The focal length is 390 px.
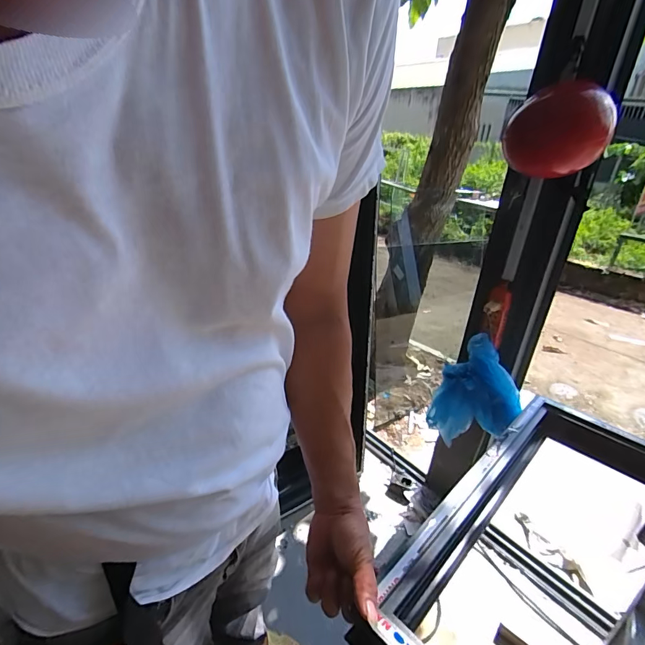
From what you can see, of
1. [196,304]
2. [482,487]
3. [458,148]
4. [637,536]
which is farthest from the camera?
[458,148]

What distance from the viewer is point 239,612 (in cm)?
76.3

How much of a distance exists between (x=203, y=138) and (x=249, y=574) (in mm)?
702

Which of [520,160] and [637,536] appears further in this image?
[520,160]

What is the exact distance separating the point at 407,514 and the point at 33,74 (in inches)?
61.03

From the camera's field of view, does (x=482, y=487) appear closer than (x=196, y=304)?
No

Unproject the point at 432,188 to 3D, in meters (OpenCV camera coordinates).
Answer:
(0.580, -0.707, 2.038)

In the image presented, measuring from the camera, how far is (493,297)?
1.099 metres

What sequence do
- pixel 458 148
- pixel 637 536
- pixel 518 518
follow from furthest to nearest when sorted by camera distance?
pixel 458 148 → pixel 518 518 → pixel 637 536

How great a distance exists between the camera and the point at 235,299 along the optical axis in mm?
233

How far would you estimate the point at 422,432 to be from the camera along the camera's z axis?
1940mm

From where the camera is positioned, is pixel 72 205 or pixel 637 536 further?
pixel 637 536

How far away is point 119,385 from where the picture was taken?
20.2 cm

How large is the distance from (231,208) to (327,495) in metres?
0.352

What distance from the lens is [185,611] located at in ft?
1.400

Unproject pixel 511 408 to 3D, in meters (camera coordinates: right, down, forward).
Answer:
(0.510, 0.233, 1.041)

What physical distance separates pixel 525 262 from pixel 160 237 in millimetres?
1101

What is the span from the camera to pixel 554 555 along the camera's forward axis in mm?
1342

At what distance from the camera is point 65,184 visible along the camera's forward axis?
0.504 ft

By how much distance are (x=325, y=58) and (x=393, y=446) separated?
1.799 m

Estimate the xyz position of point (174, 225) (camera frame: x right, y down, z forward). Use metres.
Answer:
(-0.075, -0.049, 0.195)

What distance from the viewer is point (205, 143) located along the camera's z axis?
0.183m

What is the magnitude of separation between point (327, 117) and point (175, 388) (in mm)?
182
